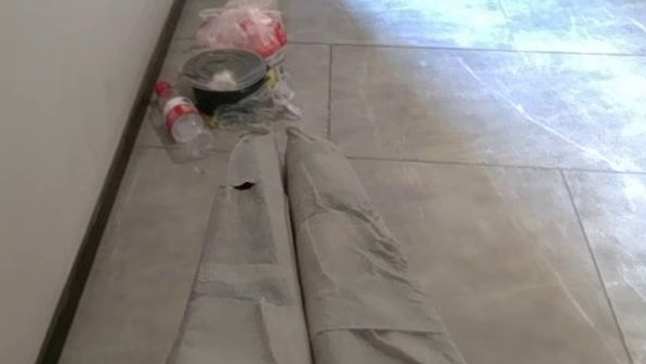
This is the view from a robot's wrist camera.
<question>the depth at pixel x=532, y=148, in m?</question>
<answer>About 1.35 metres from the camera.</answer>
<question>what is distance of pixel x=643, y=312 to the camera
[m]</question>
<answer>About 1.06 metres from the camera.</answer>
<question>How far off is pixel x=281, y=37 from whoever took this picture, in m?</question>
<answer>Roughly 1.51 metres from the viewpoint.</answer>
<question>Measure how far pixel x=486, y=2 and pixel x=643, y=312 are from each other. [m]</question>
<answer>Close to 0.96 metres.</answer>
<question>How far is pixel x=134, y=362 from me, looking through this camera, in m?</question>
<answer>0.92 metres, roughly.</answer>
